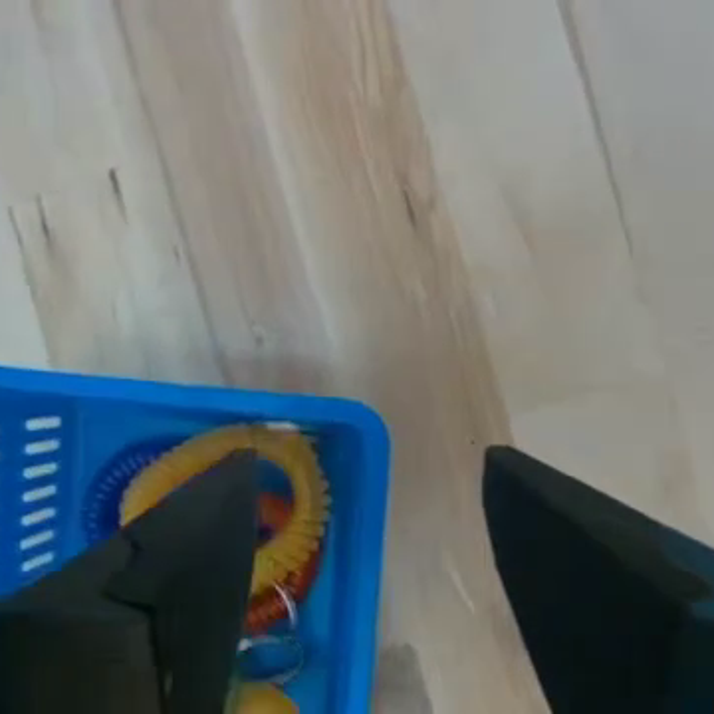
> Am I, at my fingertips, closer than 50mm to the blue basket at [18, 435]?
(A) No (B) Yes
A
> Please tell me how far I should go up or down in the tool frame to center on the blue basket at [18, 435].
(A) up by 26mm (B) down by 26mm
B
